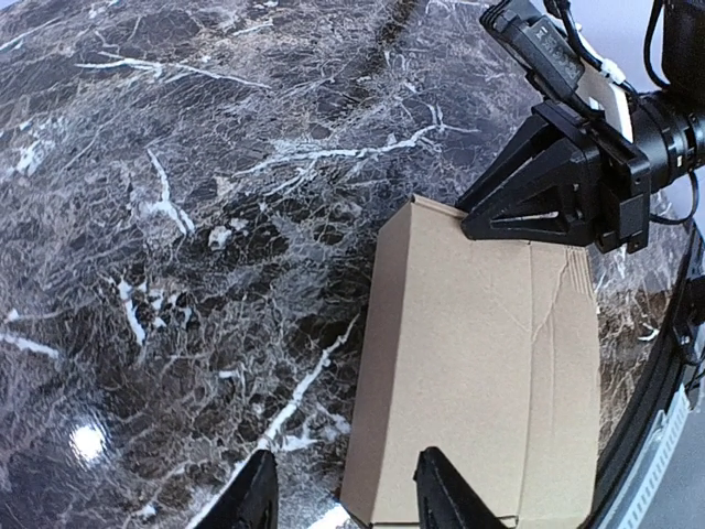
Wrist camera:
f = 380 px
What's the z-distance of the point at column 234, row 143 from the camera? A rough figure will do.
10 in
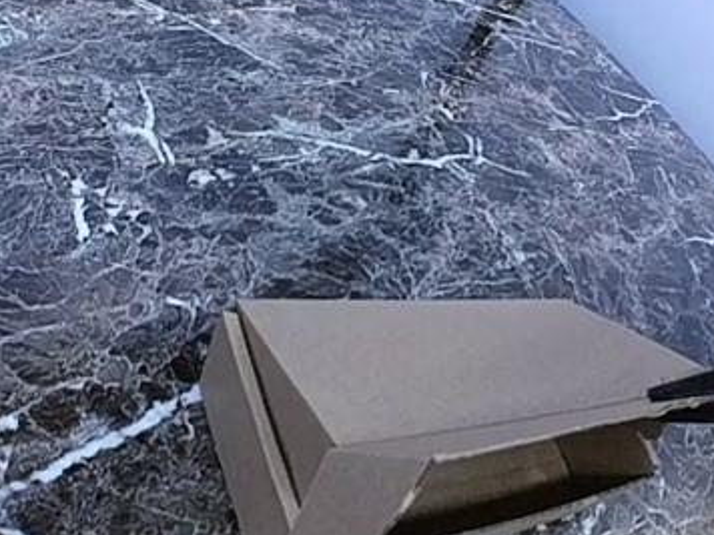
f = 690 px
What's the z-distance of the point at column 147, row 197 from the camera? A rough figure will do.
13 in
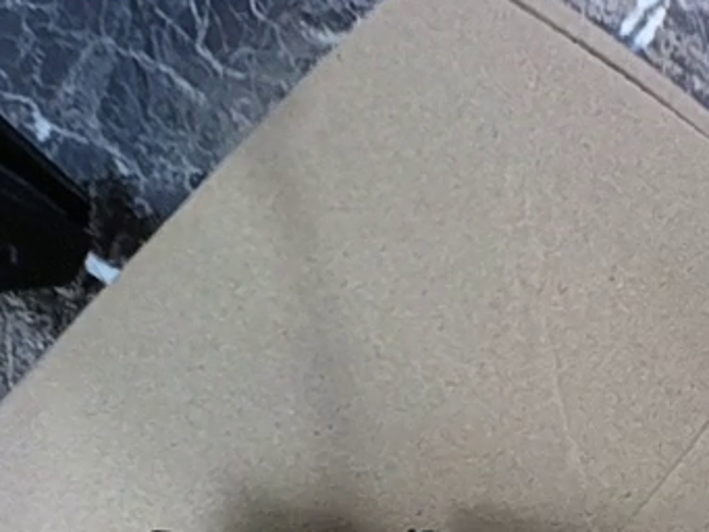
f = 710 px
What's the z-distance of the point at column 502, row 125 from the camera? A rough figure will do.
6 in
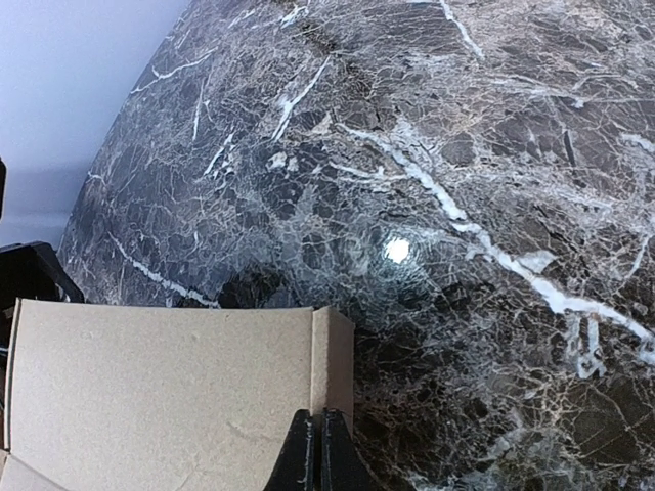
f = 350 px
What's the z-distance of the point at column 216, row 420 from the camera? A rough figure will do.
4 in
